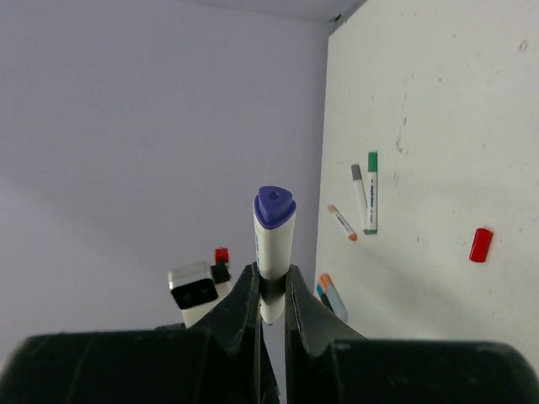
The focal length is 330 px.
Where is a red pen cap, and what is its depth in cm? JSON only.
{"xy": [483, 236], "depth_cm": 29.3}
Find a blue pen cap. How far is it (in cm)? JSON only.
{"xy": [274, 201], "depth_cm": 11.0}
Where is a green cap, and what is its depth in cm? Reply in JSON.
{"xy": [373, 155], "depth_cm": 49.5}
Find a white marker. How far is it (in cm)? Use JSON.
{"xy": [335, 214], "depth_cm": 63.8}
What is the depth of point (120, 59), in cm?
65.0
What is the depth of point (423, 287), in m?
0.383
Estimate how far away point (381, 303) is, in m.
0.475
